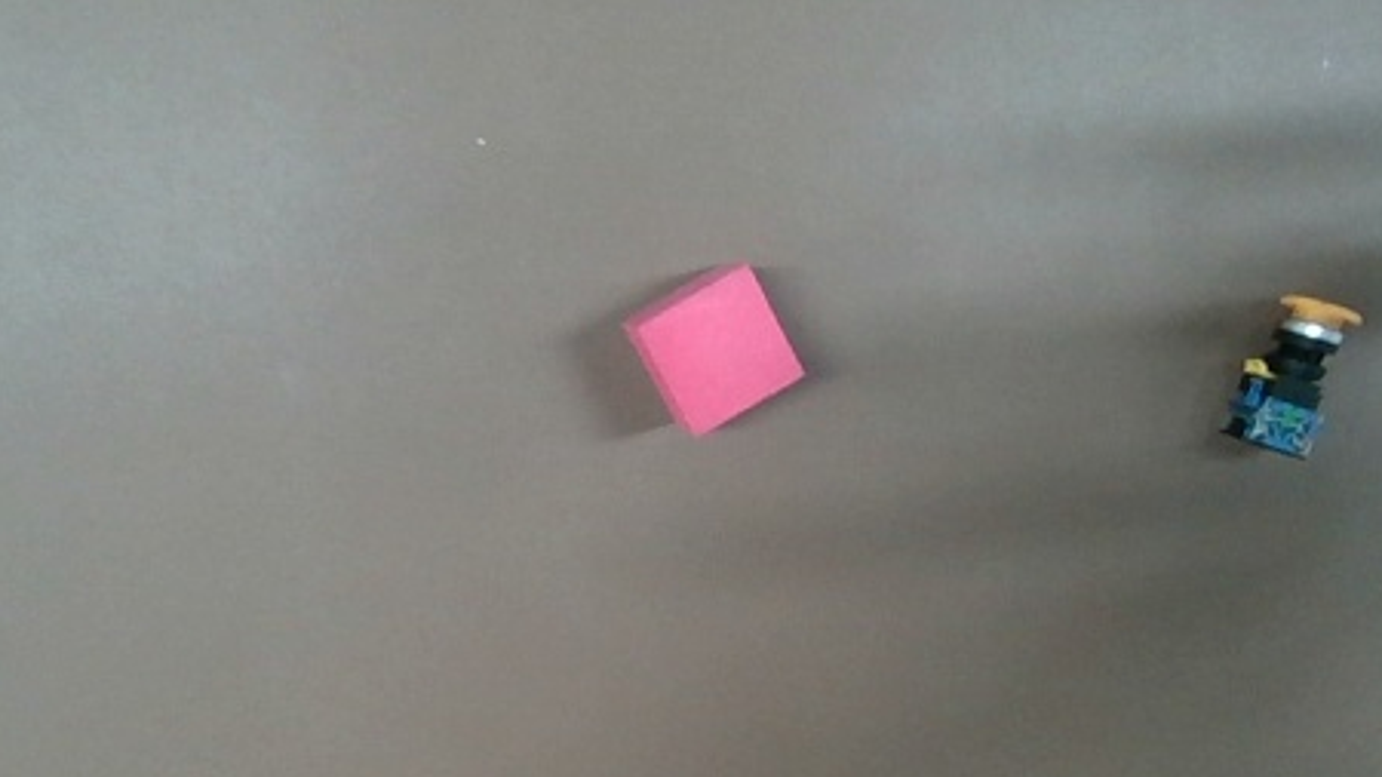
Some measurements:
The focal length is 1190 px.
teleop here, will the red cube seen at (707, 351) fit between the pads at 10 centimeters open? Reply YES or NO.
YES

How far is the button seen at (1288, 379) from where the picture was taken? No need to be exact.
about 61 centimeters

